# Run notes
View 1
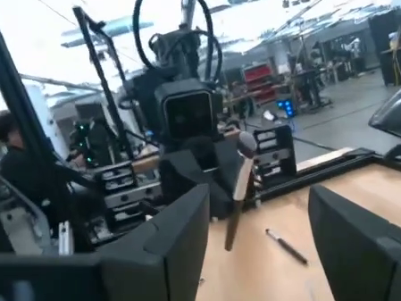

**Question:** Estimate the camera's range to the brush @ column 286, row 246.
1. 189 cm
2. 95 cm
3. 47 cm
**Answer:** 3

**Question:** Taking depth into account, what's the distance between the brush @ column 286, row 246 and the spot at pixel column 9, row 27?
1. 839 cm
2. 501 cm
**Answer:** 2

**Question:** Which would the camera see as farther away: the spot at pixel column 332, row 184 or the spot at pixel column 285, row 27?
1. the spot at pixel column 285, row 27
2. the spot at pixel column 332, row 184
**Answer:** 1

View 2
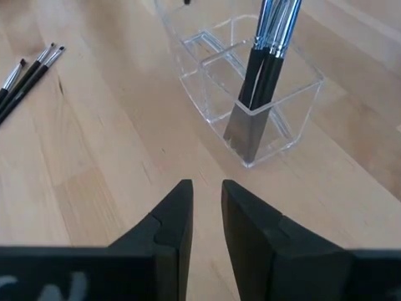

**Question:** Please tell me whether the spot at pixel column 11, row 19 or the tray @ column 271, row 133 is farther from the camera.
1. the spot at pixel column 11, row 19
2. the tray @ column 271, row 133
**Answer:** 1

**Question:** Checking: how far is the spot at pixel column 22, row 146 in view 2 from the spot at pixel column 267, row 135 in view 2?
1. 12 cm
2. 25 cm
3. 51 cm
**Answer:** 2

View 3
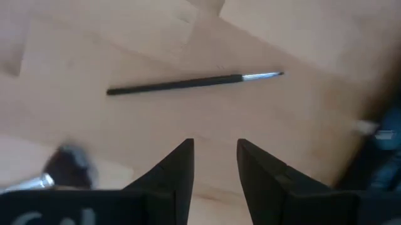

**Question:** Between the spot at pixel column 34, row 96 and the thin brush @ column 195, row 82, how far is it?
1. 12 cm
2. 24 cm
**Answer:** 1

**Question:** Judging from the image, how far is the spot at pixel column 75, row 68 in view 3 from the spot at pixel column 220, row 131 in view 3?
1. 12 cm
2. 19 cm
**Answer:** 1

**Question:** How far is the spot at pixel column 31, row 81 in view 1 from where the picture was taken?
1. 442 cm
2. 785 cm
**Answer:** 1

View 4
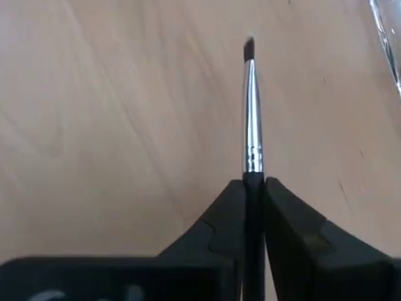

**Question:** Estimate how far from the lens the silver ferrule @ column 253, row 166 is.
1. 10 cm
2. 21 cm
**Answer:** 1

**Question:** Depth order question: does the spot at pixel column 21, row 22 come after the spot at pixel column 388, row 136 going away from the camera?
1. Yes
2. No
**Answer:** 2

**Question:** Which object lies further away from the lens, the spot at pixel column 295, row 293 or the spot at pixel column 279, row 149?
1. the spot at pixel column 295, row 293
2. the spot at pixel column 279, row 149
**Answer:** 2

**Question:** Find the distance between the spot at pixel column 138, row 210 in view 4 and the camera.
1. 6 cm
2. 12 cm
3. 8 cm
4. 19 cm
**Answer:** 2

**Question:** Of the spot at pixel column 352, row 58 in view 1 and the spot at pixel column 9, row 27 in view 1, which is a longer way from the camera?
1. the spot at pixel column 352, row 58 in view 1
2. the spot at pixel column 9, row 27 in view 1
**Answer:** 1

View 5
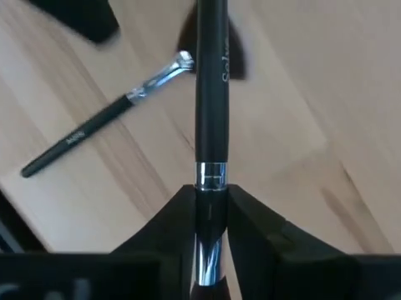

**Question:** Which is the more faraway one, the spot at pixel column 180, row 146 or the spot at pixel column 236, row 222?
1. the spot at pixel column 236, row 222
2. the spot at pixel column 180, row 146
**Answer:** 2

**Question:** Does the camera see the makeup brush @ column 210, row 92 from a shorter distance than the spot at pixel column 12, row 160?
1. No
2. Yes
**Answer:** 2

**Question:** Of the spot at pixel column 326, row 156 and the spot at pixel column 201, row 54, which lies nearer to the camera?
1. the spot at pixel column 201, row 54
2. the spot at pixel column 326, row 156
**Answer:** 1

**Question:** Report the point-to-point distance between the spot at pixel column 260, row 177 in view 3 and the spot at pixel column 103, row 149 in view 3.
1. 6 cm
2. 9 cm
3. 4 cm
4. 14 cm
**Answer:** 4

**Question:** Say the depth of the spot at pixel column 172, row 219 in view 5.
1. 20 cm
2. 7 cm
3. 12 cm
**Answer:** 2

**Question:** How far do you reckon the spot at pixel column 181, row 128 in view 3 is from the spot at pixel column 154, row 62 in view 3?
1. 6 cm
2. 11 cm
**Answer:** 1

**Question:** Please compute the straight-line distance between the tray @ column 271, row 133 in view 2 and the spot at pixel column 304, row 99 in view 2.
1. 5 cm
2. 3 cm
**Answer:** 1

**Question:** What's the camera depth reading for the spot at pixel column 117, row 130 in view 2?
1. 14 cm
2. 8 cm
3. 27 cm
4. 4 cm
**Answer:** 3

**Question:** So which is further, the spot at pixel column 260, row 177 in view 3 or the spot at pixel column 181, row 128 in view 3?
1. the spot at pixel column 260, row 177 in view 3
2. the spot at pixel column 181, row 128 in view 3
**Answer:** 2

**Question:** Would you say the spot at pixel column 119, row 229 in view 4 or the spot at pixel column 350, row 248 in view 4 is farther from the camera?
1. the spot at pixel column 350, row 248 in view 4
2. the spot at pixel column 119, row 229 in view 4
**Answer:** 2

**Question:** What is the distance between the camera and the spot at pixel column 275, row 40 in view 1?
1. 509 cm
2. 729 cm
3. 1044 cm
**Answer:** 1

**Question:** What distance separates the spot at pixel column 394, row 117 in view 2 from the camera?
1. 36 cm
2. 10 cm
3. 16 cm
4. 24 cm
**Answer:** 4

